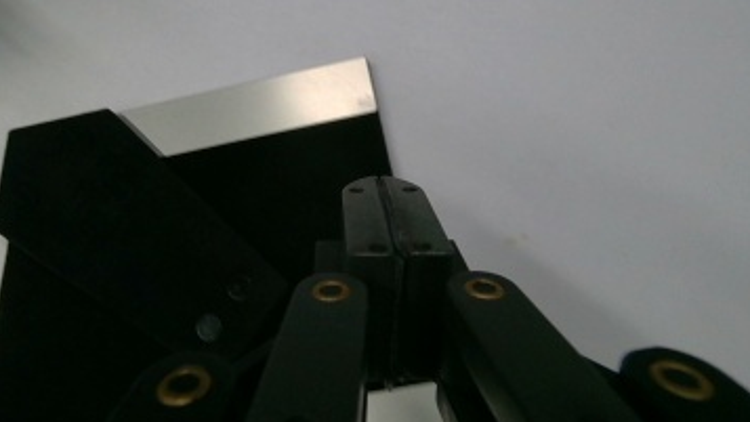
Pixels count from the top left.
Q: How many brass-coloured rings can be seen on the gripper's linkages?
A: There are four brass-coloured rings.
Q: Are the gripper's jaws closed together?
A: Yes, they are closed.
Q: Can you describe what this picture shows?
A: A black two-jaw gripper is in front of a dark, angular object with a shiny silver strip along its edge, on a plain pale surface.
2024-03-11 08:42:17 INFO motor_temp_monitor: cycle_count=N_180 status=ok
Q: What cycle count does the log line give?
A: N_180
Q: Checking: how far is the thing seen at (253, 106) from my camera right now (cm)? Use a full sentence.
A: From the viewpoint of this photo, the thing seen at (253, 106) is 19.7 centimeters away.
